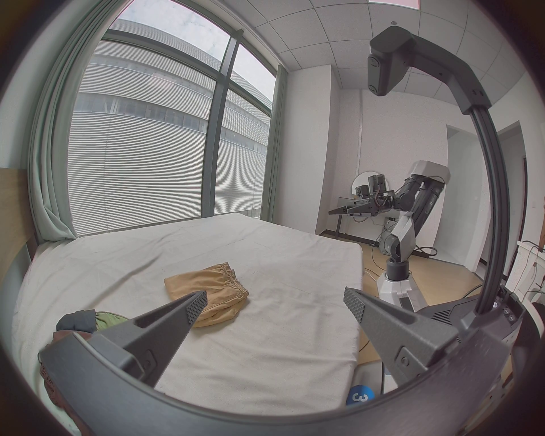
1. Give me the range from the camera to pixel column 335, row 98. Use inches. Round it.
76 in
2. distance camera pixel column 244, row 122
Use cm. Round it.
171 cm
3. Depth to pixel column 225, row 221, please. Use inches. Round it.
56 in
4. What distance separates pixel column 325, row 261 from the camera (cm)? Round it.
81 cm
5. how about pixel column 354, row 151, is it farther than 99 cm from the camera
Yes
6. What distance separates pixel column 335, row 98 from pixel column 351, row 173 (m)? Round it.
1.36 m
